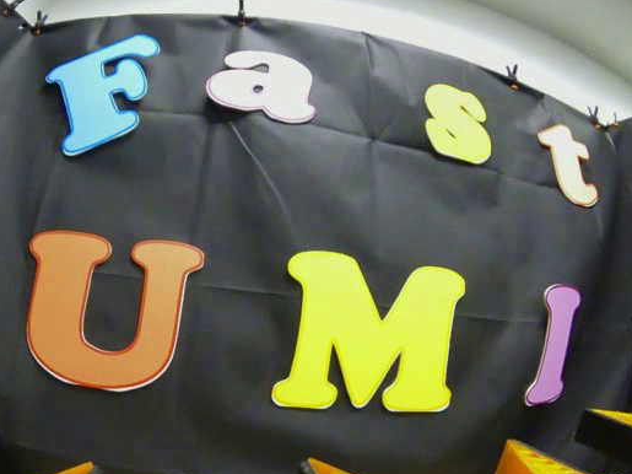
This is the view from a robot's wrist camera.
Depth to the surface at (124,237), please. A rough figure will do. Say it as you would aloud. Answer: fifty-eight centimetres
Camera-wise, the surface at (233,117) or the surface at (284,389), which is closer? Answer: the surface at (284,389)
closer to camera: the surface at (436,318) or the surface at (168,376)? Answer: the surface at (168,376)
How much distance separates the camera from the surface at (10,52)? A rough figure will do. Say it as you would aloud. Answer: sixty-one centimetres
